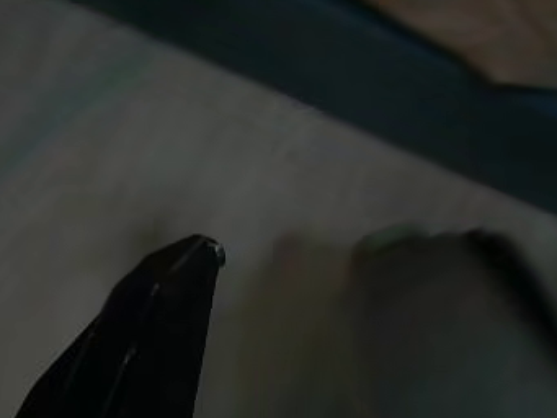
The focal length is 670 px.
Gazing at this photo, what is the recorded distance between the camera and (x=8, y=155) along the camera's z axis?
0.624 metres

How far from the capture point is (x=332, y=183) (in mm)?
609

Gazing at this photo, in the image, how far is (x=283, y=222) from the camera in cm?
60.1

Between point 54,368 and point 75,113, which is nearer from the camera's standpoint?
point 54,368

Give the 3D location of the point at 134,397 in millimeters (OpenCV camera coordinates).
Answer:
(-16, 21, 78)

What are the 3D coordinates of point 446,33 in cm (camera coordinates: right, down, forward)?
(11.0, -11.5, 42.3)

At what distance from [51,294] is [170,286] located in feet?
1.733

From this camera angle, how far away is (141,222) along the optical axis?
23.39 inches

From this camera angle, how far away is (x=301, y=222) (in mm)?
602

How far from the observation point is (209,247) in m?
0.110

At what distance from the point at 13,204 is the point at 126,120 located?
0.120 meters

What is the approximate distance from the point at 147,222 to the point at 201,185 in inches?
2.20

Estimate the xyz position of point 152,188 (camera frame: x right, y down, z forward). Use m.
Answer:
(-0.108, -0.018, 0.602)

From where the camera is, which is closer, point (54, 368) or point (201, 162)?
point (54, 368)

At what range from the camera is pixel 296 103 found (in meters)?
0.629

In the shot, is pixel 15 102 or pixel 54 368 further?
pixel 15 102

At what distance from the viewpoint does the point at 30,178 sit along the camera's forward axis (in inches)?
24.26

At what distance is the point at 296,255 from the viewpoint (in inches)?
23.63

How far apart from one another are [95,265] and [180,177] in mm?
102

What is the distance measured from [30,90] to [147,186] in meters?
0.145

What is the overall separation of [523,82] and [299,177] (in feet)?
0.781
